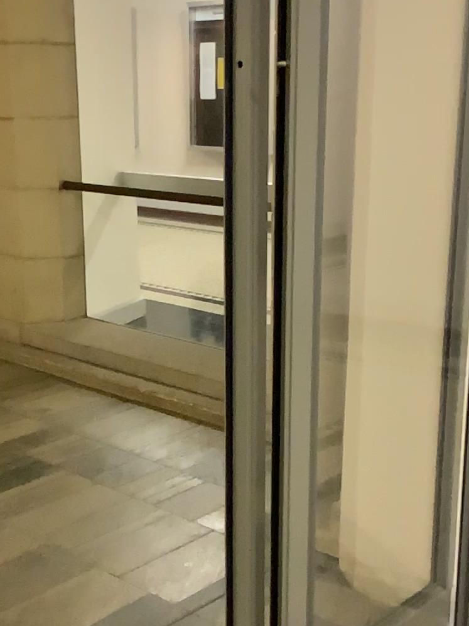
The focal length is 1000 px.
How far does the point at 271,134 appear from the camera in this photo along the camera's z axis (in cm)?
186

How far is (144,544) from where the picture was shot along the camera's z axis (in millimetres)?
3353

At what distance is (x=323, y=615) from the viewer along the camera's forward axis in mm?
2112

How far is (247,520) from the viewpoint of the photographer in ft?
6.69

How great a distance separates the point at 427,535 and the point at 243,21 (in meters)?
1.08

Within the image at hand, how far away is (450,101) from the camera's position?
1830 mm

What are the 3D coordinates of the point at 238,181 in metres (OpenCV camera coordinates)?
(0.01, -0.25, 1.91)

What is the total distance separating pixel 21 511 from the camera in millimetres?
3593

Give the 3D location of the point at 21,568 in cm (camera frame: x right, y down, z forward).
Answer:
(-69, 82, 318)

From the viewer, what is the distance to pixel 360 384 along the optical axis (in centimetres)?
199

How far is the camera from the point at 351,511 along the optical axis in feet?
6.71

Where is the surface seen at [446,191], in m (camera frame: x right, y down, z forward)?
(0.39, -0.22, 1.86)

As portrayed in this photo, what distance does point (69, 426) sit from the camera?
4.44 m
